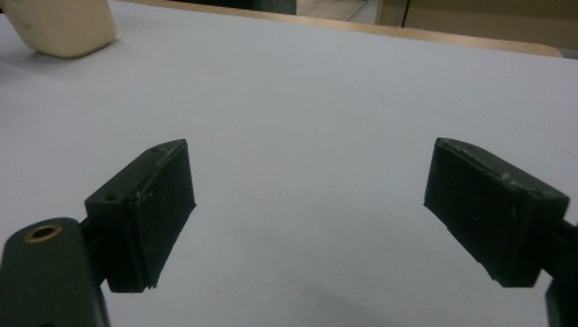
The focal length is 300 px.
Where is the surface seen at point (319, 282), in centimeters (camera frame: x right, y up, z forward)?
(1.5, -5.7, 14.1)

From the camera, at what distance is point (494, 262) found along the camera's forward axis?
7.7 centimetres

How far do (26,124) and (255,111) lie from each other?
19.2 cm

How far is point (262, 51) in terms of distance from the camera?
352mm

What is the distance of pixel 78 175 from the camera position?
0.201 metres

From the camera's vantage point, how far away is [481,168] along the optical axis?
80 mm

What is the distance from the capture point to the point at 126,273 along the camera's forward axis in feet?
0.231

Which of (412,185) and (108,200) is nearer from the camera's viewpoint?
(108,200)

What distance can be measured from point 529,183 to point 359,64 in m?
0.272

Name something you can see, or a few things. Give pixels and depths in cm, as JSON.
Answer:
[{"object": "cup", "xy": [64, 23], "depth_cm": 31.8}]

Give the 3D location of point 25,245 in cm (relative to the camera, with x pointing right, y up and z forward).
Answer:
(-5.4, -1.7, 6.1)

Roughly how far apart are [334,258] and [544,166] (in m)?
0.157

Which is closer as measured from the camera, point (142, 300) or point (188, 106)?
point (142, 300)

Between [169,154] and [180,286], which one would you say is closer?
[169,154]

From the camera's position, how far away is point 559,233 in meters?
0.067

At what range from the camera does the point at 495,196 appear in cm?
7.5

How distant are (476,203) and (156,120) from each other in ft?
0.780

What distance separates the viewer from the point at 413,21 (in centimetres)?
140.4
